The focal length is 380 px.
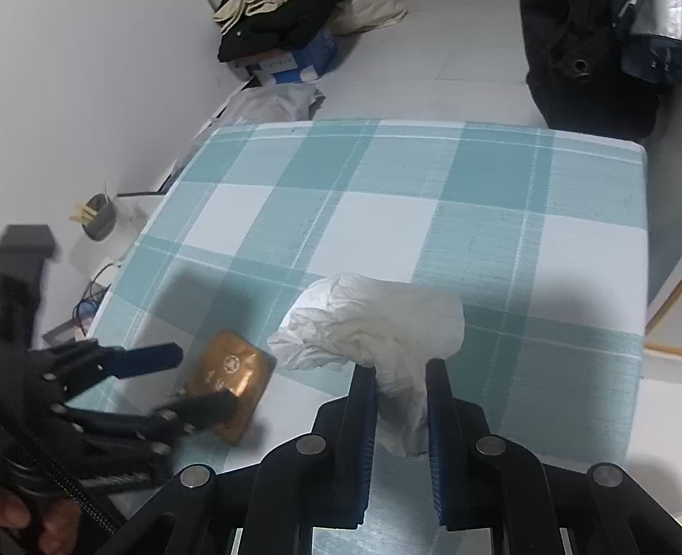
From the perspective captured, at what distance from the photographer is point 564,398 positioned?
0.514 ft

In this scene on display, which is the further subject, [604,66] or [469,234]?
[604,66]

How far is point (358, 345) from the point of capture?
0.119 metres

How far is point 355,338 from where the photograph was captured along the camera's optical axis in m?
0.120

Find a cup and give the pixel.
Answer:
(101, 216)

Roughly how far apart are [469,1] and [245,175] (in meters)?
1.628

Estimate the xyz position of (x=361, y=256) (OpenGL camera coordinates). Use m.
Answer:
(0.013, 0.014, -0.249)

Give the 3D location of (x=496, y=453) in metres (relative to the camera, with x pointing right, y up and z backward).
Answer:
(0.031, -0.037, -0.069)

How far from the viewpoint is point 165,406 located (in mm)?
171

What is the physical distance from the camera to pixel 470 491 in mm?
64

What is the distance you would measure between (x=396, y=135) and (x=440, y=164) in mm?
55

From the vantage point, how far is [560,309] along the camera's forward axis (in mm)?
179

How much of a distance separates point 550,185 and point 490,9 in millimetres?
1542

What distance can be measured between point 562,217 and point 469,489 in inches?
7.64

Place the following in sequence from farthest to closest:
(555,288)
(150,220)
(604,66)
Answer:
(150,220), (604,66), (555,288)

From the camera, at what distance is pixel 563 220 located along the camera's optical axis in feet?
0.664

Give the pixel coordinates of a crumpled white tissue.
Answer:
(374, 319)

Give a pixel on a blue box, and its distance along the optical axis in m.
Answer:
(317, 56), 1.244 m

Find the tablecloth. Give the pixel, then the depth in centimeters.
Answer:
[454, 189], 24.6 centimeters

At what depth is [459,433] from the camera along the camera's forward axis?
0.078 m

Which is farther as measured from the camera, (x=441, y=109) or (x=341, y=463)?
(x=441, y=109)
